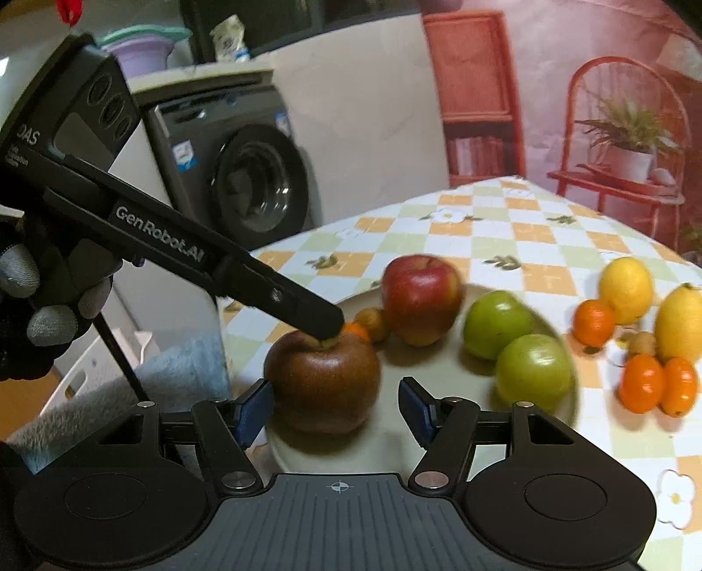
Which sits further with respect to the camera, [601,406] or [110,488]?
[601,406]

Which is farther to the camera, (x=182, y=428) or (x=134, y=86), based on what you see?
(x=134, y=86)

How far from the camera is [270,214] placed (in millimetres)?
1167

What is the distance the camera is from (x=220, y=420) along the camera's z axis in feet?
0.27

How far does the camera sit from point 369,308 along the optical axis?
0.24 metres

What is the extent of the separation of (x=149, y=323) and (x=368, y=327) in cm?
79.8

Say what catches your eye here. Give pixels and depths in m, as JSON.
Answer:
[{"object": "beige plate", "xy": [438, 377], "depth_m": 0.210}, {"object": "washing machine", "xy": [246, 175], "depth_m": 1.141}, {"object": "dark red-brown apple", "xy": [322, 387], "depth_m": 0.137}]

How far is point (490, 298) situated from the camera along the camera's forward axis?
197 mm

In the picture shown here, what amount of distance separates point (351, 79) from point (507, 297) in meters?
1.13

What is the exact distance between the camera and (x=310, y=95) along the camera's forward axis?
1059 mm

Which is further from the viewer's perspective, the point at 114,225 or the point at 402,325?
the point at 402,325

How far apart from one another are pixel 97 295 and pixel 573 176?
926 mm

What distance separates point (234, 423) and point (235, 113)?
3.568ft

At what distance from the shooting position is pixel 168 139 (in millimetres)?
714

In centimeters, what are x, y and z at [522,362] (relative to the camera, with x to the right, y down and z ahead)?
(9.8, 2.9, 15.2)

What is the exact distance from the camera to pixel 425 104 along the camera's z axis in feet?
3.02

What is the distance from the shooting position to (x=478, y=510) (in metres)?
0.05

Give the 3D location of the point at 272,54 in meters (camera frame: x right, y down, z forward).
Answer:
(-0.258, -1.012, 1.002)
